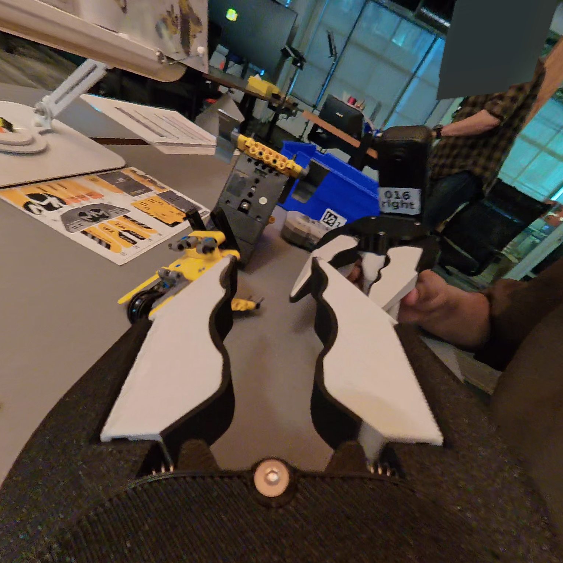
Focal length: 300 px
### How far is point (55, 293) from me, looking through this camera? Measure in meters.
Approximately 0.205 meters.

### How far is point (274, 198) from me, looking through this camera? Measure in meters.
Approximately 0.316 meters.

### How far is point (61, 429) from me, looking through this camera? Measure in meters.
Approximately 0.062 meters.

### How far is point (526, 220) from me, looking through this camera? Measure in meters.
Approximately 2.057 meters.

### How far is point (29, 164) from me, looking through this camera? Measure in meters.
Approximately 0.303 meters.

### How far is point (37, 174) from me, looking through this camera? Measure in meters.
Approximately 0.296 meters.

